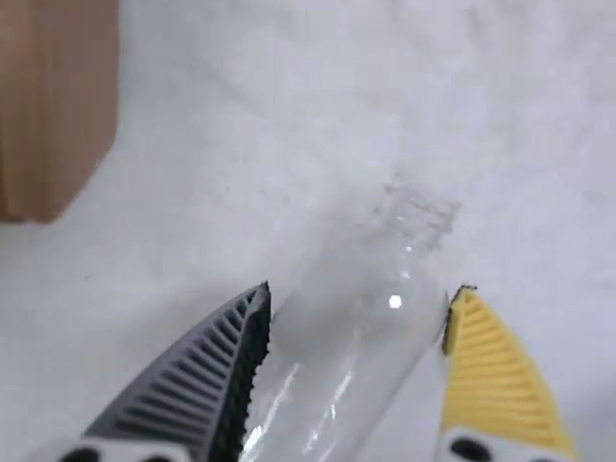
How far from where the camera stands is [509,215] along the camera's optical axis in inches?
5.79

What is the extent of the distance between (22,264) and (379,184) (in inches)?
4.57

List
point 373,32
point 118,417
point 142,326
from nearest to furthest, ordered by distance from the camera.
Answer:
point 118,417
point 373,32
point 142,326

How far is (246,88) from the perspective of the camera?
11.7 centimetres

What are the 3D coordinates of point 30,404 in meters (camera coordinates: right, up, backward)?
(-0.102, -0.063, -0.163)

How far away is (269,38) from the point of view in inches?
4.41

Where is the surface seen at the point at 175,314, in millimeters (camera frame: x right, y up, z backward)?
(-44, -28, -148)

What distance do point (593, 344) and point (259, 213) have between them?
0.482 feet

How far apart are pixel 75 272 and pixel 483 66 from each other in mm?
138

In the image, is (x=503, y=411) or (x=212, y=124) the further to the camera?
(x=212, y=124)

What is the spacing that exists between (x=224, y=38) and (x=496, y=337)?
0.098m

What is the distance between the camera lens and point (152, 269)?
14.2 centimetres

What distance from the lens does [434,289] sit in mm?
156

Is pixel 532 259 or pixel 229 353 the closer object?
pixel 229 353

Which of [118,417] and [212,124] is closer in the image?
[118,417]

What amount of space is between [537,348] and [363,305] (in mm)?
76

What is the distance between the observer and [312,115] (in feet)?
0.399

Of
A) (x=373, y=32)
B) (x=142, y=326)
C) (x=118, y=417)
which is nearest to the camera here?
(x=118, y=417)

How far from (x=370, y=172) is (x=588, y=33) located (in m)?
0.073

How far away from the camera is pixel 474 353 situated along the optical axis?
10.2 cm

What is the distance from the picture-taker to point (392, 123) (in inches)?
4.99

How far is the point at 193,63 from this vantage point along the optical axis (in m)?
0.114

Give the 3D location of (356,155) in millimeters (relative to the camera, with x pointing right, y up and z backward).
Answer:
(14, 22, -129)
